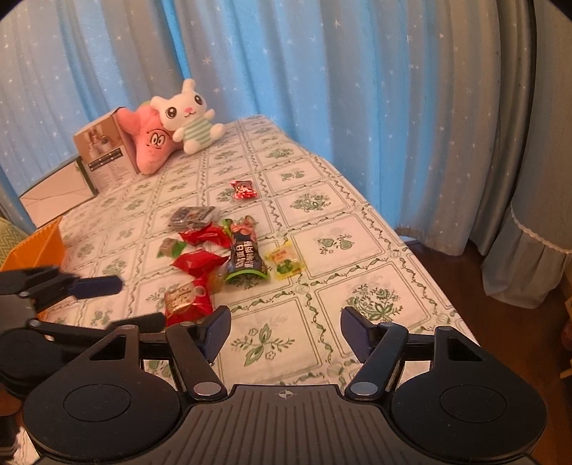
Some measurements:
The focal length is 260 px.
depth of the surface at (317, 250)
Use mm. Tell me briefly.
Estimated at 290 mm.

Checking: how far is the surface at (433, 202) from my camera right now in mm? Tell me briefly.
Around 1041 mm.

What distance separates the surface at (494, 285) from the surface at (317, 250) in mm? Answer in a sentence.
They're about 1124 mm apart.

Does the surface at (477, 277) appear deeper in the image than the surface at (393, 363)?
Yep.

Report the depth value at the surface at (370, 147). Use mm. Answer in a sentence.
It's roughly 845 mm from the lens.

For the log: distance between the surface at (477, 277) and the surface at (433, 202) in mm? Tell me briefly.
Roughly 427 mm.

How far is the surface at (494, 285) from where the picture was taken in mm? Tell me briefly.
Around 926 mm.

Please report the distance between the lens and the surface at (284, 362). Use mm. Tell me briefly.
Around 205 mm.

